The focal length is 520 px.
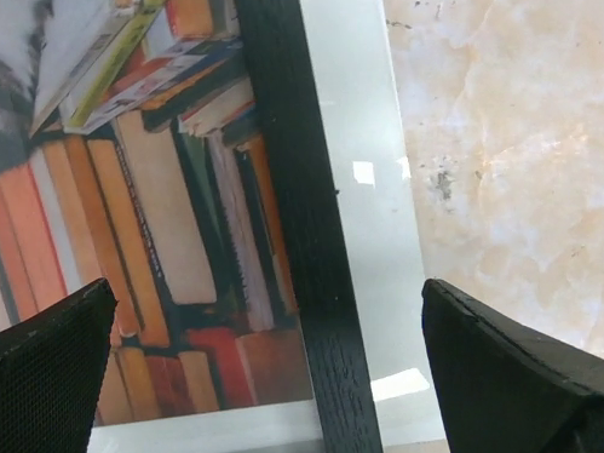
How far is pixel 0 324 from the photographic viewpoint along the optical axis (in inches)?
8.36

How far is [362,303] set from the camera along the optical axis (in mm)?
208

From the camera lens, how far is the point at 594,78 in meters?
0.192

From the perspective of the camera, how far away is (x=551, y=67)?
7.54 inches

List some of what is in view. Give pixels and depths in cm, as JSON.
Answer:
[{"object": "black bar", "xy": [292, 178], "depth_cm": 18.5}]

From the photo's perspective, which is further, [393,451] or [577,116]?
[393,451]

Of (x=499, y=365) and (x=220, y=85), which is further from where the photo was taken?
(x=220, y=85)

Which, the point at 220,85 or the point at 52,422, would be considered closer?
the point at 52,422

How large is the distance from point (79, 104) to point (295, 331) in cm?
12.2

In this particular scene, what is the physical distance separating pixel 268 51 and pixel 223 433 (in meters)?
0.154

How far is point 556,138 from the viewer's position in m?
0.196

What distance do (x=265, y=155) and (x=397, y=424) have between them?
0.122 m

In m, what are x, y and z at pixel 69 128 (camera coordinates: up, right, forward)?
(0.038, -0.090, 0.197)

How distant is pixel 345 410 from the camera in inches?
7.91

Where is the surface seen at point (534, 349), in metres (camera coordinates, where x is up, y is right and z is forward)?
(-0.022, 0.042, 0.097)

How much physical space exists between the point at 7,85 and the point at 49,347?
0.138 m

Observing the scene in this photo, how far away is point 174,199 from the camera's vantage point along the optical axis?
20.1 cm

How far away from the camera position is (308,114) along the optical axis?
18.1 cm
